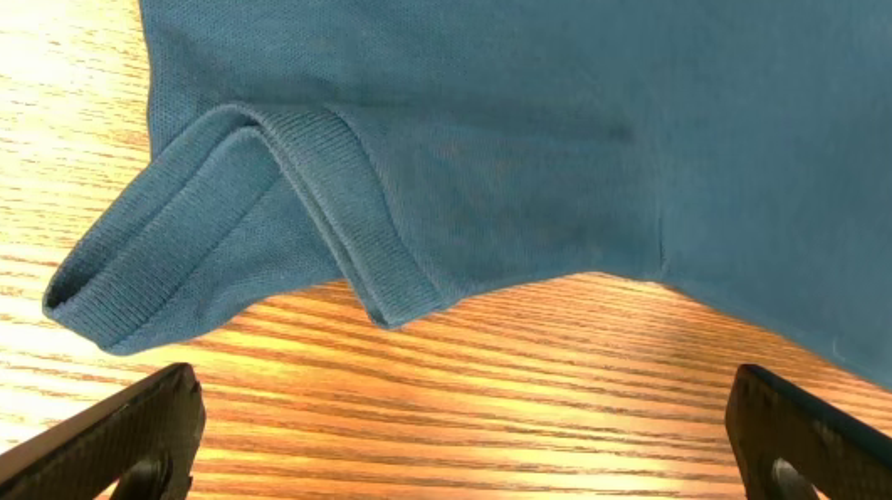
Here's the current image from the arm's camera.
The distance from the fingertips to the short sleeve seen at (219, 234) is 4.0 inches.
